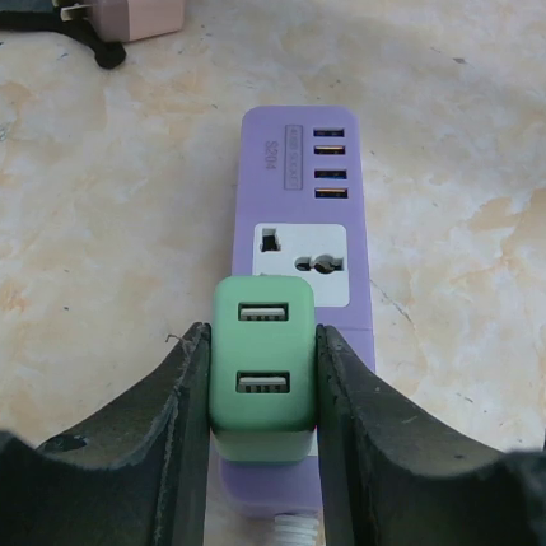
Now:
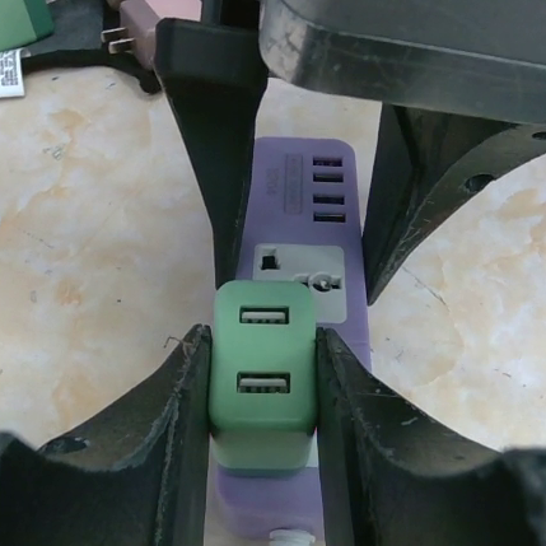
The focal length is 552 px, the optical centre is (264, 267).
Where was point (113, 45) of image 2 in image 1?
[66, 11]
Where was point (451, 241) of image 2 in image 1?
[420, 252]
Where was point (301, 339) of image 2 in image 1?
moved
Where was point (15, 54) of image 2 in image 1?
out of view
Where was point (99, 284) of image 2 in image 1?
[45, 288]
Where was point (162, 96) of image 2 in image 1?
[119, 71]
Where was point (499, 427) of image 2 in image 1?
hidden
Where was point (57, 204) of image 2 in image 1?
[0, 193]
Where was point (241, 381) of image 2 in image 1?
moved
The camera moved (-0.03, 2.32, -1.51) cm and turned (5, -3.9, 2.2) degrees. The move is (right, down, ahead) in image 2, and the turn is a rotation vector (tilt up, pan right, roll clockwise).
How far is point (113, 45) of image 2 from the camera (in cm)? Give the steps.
Match in image 1: (66, 11)
Lens distortion: small
With the camera's turn undone = (66, 11) rotated by (-5, 3.9, -2.2) degrees = (105, 79)
Parallax in y = 79 - 45 = 34 px
Pixels from centre = 79 - 267 = -188 px
Depth = (focal length * move down - pixels from centre * move ahead) / parallax = (552 * 2.32 - (-188) * (-1.51)) / 34 = (1280.64 - 283.88) / 34 = 996.76 / 34 = 29.3 cm
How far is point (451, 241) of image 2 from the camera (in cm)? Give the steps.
Match in image 1: (420, 252)
Lens distortion: small
With the camera's turn undone = (420, 252) rotated by (-5, 3.9, -2.2) degrees = (462, 294)
Parallax in y = 294 - 241 = 53 px
Pixels from centre = 294 - 267 = 27 px
Depth = (focal length * move down - pixels from centre * move ahead) / parallax = (552 * 2.32 - 27 * (-1.51)) / 53 = (1280.64 - (-40.77)) / 53 = 1321.41 / 53 = 24.9 cm
